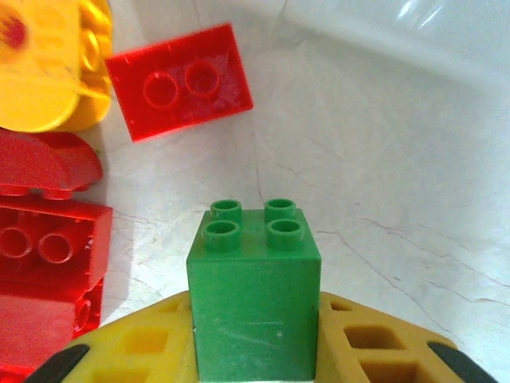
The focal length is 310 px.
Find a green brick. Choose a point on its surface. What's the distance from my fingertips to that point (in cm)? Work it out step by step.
Where the fingertips would meet: at (256, 310), depth ≈ 9.3 cm
Green brick: at (253, 261), depth ≈ 6.6 cm
Forward = object depth - fingertip depth = 6.6 - 9.3 = -2.7 cm
Right of the fingertips ≈ -0.1 cm
Down from the fingertips ≈ -2.1 cm
Total distance = √(forward² + right² + down²) = √((-2.7)² + (-0.1)² + (-2.1)²) = 3.4 cm
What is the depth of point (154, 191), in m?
0.145
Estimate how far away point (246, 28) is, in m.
0.134
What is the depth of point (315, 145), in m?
0.146
